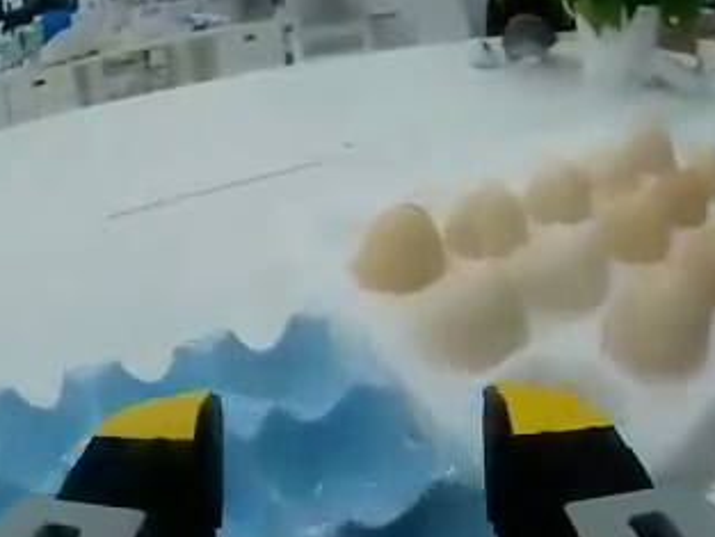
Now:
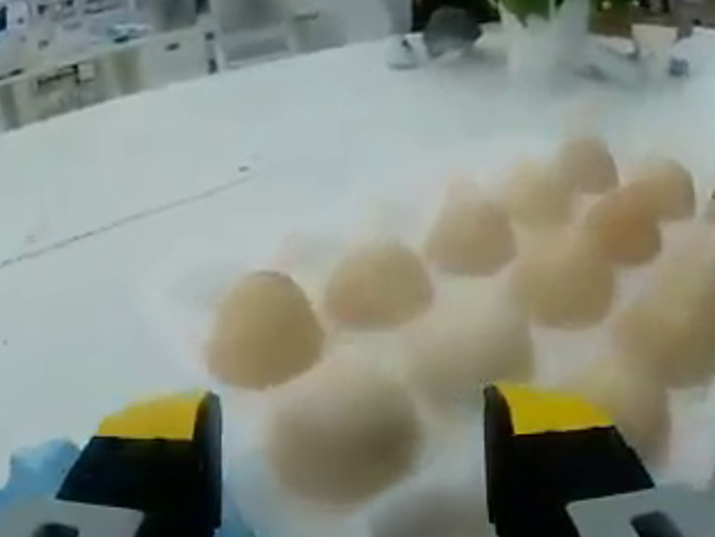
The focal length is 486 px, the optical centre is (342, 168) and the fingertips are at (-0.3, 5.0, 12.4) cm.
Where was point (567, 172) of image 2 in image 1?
[637, 155]
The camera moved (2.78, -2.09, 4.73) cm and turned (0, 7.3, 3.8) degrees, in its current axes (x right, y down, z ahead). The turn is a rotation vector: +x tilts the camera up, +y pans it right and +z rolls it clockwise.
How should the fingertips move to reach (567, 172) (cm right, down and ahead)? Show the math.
Same point in image 1: (637, 155)
Lens distortion: too large to triangulate
Depth by eye ≈ 25.2 cm
Right of the camera ≈ 12.7 cm
Down from the camera ≈ 0.2 cm
From the fingertips = (right, down, depth) − fingertips = (12.7, 0.2, 25.2) − (-0.3, 5.0, 12.4) = (13.0, -4.8, 12.8) cm
Between the fingers? no
